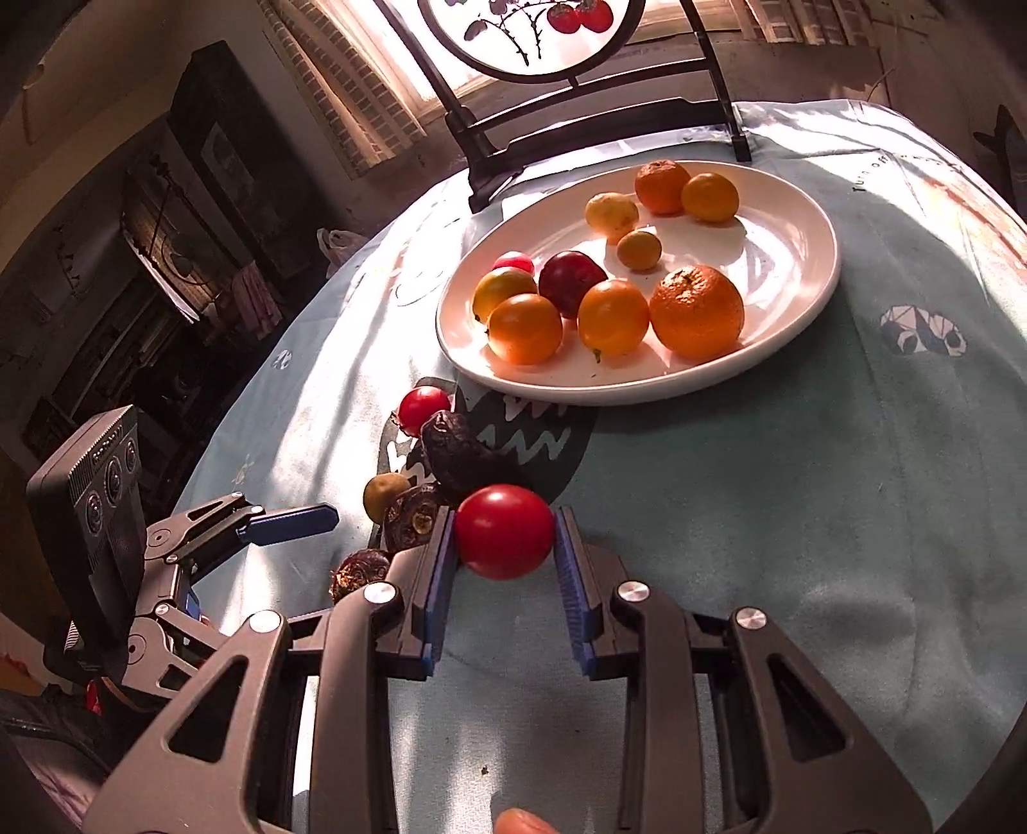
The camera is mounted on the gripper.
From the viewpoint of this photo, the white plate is 7.0 in away.
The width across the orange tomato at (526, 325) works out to 1.5 in.
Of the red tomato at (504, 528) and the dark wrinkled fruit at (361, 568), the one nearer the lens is the red tomato.
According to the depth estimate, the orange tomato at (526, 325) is 7.6 in from the camera.
